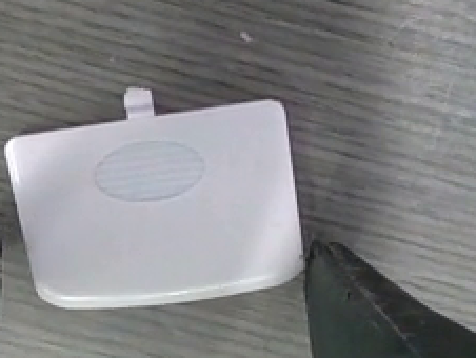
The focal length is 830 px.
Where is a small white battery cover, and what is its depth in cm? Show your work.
Pixel: (152, 203)
Opposite edges: (18, 214), (294, 177)
Span in the image = sqrt((294 - 18)^2 + (214 - 177)^2) = 278 px
True span ≈ 4.8 cm
Depth = focal length * true span / span in the image = 830 * 4.8 / 278 = 14.3 cm
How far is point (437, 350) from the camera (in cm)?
9.2
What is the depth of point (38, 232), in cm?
14.6
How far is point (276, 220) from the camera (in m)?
0.14
